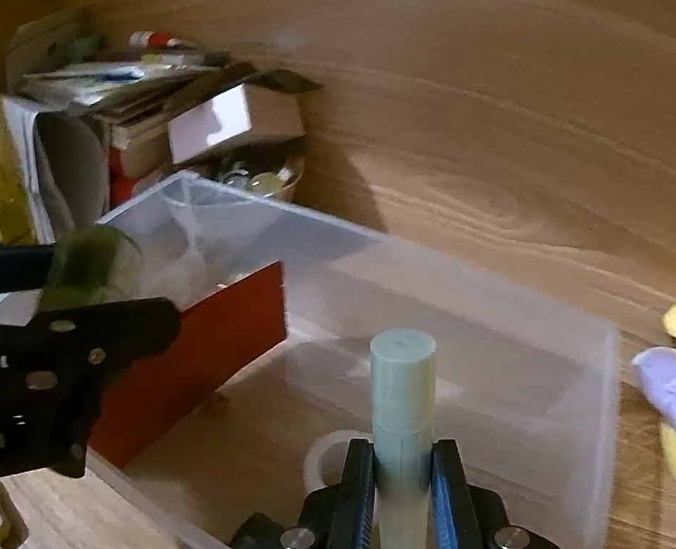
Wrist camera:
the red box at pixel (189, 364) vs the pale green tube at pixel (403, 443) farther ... red box
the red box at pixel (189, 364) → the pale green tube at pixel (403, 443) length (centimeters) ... 13
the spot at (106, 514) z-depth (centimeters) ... 16
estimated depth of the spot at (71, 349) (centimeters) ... 10
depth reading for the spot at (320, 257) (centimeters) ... 23
